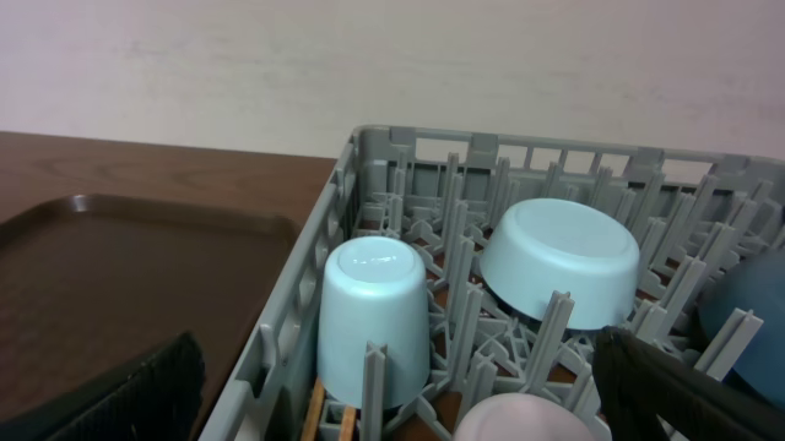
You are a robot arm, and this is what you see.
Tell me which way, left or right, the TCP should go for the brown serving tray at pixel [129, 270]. left
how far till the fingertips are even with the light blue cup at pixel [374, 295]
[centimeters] 10.0 centimeters
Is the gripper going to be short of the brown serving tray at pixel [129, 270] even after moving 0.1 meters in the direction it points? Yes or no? yes
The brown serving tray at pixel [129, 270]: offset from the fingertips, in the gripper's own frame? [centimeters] 24.2 centimeters left, 12.4 centimeters down, 24.0 centimeters forward
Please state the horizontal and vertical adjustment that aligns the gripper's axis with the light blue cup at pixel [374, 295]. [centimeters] 0.8 centimeters left, 5.2 centimeters down
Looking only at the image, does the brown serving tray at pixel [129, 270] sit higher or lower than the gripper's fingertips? higher
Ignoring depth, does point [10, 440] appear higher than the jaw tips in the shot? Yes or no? no
